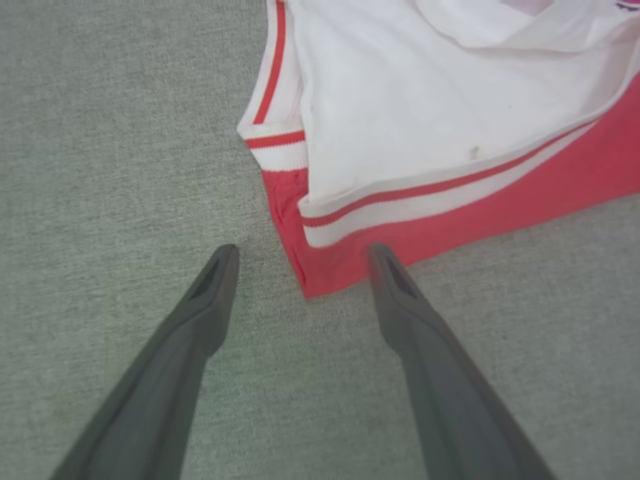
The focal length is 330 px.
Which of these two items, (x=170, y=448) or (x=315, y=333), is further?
(x=315, y=333)

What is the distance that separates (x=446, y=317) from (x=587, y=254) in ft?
0.20

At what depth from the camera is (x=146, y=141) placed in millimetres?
128

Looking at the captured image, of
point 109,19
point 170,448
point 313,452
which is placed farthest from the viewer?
point 109,19

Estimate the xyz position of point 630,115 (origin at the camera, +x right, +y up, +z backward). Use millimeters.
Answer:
(120, 48, -120)

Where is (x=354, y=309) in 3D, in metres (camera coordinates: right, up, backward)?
(0.013, -0.025, -0.119)

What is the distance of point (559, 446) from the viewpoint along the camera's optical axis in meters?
0.12

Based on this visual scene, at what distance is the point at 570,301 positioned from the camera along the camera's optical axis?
12.0cm

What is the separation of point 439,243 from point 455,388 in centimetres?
6.7

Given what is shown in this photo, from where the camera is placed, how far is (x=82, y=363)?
0.12 meters

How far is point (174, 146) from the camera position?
0.417 ft

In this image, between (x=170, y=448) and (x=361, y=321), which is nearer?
(x=170, y=448)

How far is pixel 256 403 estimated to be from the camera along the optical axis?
0.384 ft

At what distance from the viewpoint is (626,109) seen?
0.12 meters

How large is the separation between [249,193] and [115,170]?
0.06 metres

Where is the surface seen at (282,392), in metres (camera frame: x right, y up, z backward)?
(-0.013, -0.054, -0.117)

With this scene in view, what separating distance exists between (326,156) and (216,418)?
4.00 inches

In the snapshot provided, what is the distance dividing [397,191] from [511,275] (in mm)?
53

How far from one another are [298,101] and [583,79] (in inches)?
4.36

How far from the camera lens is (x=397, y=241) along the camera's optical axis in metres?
0.12

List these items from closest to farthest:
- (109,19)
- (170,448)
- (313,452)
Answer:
1. (170,448)
2. (313,452)
3. (109,19)

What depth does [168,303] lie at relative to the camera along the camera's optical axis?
12.0 cm
